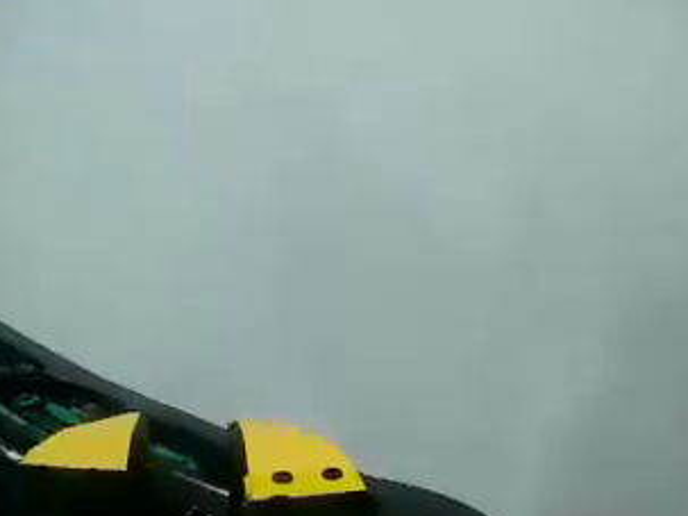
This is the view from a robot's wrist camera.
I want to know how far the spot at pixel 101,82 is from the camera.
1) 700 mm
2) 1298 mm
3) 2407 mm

1)

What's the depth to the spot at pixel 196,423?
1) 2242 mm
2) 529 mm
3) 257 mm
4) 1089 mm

2)

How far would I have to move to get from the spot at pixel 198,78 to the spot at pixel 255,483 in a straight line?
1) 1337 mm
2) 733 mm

2)

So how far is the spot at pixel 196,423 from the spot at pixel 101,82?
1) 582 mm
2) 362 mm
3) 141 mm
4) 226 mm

1)

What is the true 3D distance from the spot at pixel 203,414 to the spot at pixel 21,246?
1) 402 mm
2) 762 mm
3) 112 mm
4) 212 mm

1)

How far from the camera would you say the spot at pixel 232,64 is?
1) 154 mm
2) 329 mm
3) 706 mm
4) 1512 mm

3)

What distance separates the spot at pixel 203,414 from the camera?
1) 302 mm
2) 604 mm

2)

